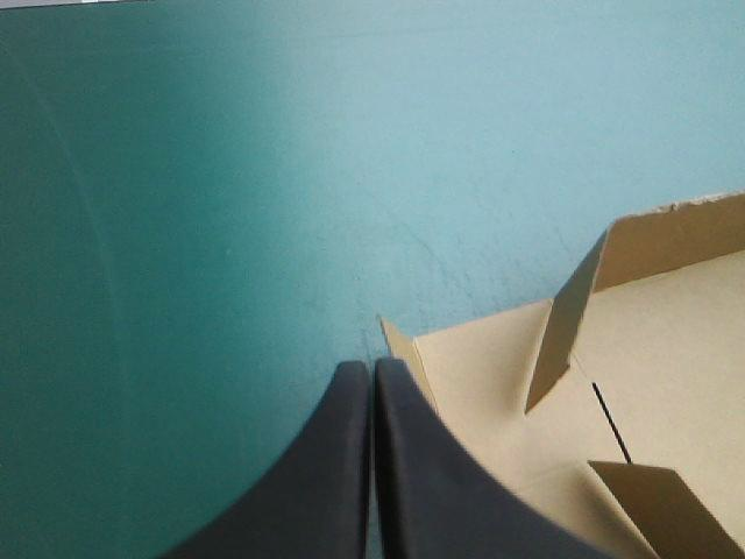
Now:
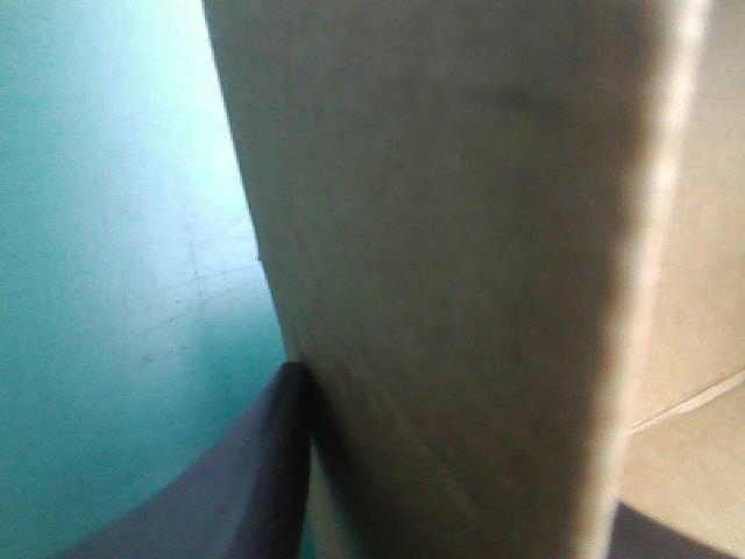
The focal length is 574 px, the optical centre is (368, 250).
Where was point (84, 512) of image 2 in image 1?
out of view
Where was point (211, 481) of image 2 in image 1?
on the gripper
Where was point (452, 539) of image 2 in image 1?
on the gripper
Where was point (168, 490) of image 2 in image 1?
on the gripper
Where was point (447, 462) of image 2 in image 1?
on the gripper
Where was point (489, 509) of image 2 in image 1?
on the gripper
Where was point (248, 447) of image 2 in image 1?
on the gripper
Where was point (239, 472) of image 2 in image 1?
on the gripper
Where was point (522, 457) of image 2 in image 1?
on the gripper
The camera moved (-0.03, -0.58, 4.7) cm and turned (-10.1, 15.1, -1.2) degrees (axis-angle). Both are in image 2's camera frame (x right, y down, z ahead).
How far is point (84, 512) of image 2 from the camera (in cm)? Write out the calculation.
In image 1: out of view, so can't triangulate
Depth by eye ~ 28.1 cm
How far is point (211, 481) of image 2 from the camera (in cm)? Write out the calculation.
In image 1: it moves with the camera, so can't triangulate
Depth by eye ~ 7.5 cm
